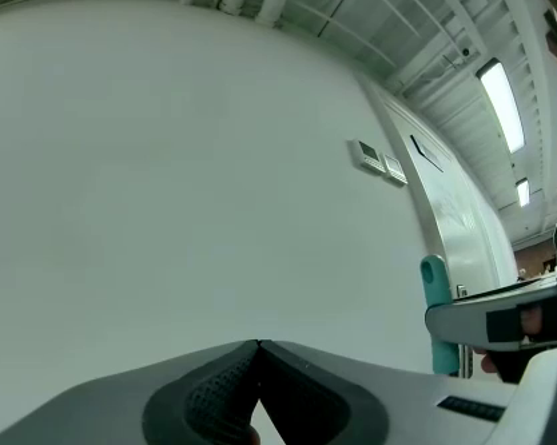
### how much farther is the surface at (255, 233) compared to the surface at (164, 294)
A: 0.14m
B: 0.08m
B: 0.08m

### Relative to the surface at (329, 102), how far back does the surface at (401, 106) sit?
A: 0.33m
B: 0.54m
B: 0.54m

### From where this photo was taken, how far away is the surface at (96, 118)?
A: 0.12m
B: 0.23m
B: 0.23m

### How far from the camera would you say the surface at (186, 83) is?
A: 0.71m
B: 0.34m
C: 0.49m
D: 1.02m
B: 0.34m

### How far does the camera sit from the surface at (343, 182)?
A: 0.43m
B: 0.20m
A: 0.43m

